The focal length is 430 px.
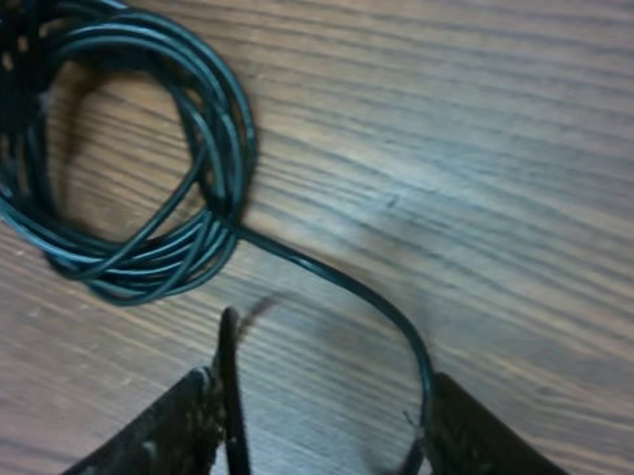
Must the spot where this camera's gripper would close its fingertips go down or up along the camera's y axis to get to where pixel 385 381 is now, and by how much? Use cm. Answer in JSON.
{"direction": "down", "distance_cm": 2.5}

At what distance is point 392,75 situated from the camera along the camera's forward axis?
0.179 metres

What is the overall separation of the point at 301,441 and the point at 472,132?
0.480ft

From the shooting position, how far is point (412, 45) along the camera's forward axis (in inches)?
7.01

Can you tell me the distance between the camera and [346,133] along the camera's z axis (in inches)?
7.13

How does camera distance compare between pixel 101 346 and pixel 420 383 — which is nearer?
pixel 420 383

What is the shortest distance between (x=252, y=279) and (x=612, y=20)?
180mm

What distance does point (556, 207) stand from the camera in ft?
0.547

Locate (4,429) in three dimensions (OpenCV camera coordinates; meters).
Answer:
(-0.145, 0.089, 0.201)

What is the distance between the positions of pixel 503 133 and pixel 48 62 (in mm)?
186

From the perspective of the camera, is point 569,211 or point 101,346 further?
point 101,346

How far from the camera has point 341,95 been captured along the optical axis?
0.598ft

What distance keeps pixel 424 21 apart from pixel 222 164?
4.10 inches

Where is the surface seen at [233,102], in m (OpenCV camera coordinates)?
(-0.036, -0.059, 0.186)

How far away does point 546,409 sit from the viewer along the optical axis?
0.165m

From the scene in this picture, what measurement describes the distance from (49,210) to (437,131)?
174 mm

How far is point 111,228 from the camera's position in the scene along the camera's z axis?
0.196 meters

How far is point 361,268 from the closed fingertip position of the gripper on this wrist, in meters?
0.087

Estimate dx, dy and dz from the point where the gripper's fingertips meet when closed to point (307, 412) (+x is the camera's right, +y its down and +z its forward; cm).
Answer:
(-0.7, 3.9, 8.5)

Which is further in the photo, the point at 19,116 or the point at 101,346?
the point at 101,346

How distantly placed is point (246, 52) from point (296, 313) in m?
0.117

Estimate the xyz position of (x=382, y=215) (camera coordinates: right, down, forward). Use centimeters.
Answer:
(2.7, -0.9, 17.8)

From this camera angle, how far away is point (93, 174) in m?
0.199

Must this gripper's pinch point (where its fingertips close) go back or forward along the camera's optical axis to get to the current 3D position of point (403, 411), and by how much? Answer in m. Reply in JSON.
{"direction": "forward", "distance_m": 0.078}

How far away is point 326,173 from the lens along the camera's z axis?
0.182 metres
